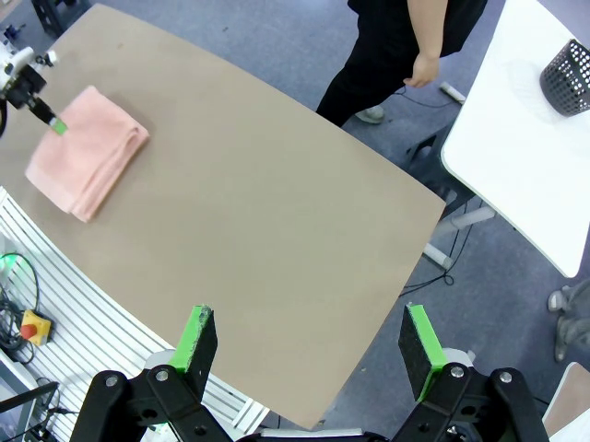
- the towel at pixel (88, 153) range from camera: 0.6 m.
- the red stop button at pixel (36, 326) depth from viewpoint: 0.7 m.
- the towel at pixel (88, 153) ↔ the red stop button at pixel (36, 326) distance: 0.5 m.
- the point at (367, 428) z-depth: 1.5 m.
